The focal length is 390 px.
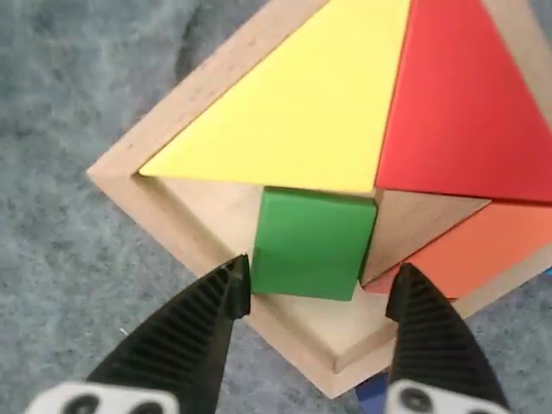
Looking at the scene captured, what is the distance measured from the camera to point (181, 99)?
0.360 feet

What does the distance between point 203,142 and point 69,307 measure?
0.086 meters

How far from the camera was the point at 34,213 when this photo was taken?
0.436 ft

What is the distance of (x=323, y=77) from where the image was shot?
0.108 m

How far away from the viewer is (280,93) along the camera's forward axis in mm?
109

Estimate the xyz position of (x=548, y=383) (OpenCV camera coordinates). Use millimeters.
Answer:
(123, 81, 173)

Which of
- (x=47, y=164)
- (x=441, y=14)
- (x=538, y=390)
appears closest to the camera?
(x=441, y=14)

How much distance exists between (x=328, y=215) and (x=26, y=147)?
0.321ft

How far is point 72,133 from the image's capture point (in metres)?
0.123

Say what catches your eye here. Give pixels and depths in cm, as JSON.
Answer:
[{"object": "yellow triangle", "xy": [302, 113], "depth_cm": 11.1}, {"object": "tray", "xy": [185, 96], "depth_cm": 10.9}]

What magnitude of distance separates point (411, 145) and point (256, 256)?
5.9cm

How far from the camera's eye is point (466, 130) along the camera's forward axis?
116mm

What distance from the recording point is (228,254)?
13.7 cm

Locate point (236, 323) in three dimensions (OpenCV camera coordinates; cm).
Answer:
(-1.4, 4.7, 15.4)

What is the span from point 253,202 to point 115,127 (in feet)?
0.162

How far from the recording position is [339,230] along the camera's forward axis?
0.126m

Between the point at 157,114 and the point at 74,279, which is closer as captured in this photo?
the point at 157,114
